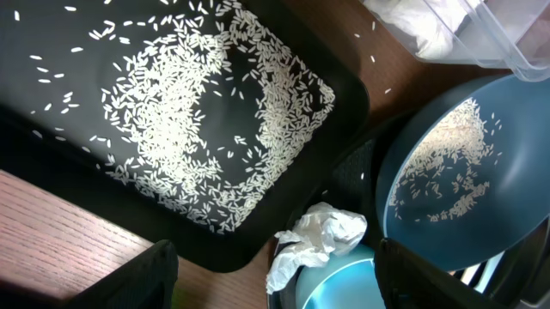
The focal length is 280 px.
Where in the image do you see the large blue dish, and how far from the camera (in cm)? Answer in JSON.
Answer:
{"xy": [447, 189], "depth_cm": 29.0}

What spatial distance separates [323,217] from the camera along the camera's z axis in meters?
0.24

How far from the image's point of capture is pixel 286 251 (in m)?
0.25

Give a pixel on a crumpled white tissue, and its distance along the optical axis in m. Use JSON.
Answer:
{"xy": [318, 236], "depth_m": 0.241}

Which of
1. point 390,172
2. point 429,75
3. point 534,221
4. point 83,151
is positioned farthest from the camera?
point 534,221

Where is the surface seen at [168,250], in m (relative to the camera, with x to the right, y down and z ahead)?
(-0.036, 0.032, 0.094)

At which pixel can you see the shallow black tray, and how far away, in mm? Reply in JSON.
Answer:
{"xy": [345, 94], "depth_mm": 234}

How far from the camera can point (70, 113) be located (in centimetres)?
19.7

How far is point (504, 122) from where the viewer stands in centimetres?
26.8

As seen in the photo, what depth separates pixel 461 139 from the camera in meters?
0.27

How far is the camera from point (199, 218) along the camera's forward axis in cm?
24.4

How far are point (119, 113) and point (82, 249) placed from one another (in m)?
0.12

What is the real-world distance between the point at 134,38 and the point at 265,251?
213 millimetres

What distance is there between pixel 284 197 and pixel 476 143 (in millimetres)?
199

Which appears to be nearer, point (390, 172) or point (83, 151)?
point (83, 151)

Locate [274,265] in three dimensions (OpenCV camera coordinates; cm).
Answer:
(-0.2, 9.7, 24.6)

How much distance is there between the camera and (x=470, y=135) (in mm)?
267

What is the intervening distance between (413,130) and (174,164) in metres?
0.20

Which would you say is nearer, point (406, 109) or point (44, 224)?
point (44, 224)

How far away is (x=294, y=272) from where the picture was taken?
0.840 feet
